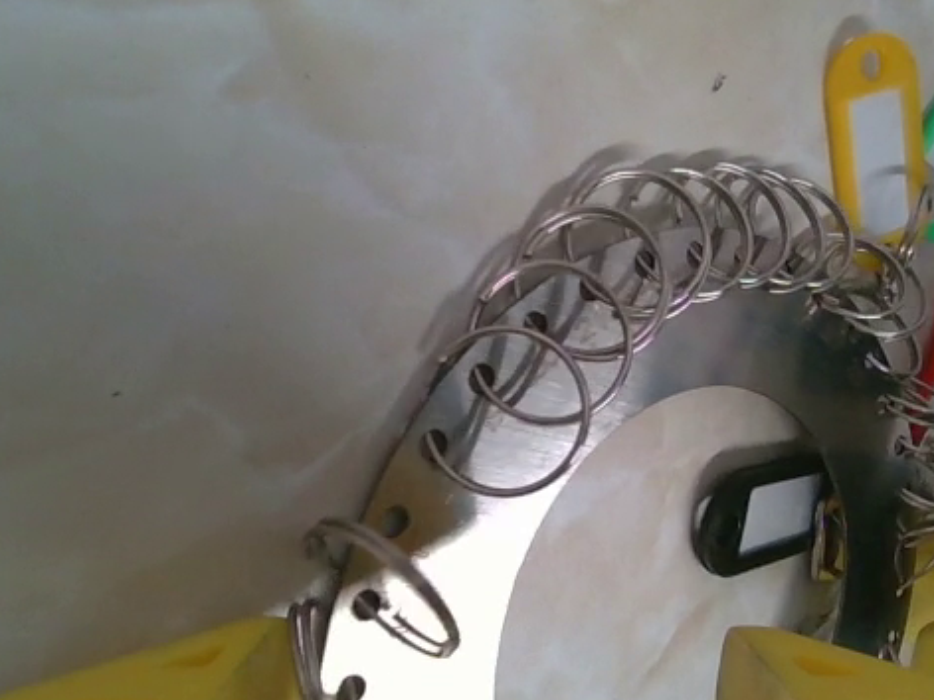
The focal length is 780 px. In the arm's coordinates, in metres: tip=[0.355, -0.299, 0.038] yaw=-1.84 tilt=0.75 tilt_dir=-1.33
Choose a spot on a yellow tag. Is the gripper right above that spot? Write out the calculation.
Yellow tag: at (869, 78)
Going straight down, the gripper lands at: (413, 604)
Error right in the picture ~ 0.107 m
Error up in the picture ~ 0.089 m
Picture right, in the arm's axes = (cos(yaw), sin(yaw)) = (cos(-1.84), sin(-1.84)) = (-0.266, -0.964)
Picture up, in the arm's axes = (-sin(yaw), cos(yaw)) = (0.964, -0.266)
Move = error right * picture right + error up * picture up = 0.107 * (-0.266, -0.964) + 0.089 * (0.964, -0.266) = (0.057, -0.127) m
Target = tip + move = (0.355, -0.299) + (0.057, -0.127) = (0.412, -0.426) m
Distance to move = sqrt(0.057**2 + (-0.127)**2) = 0.139 m
Lined up (within 0.02 m)? 0.139 >= 0.02, so no
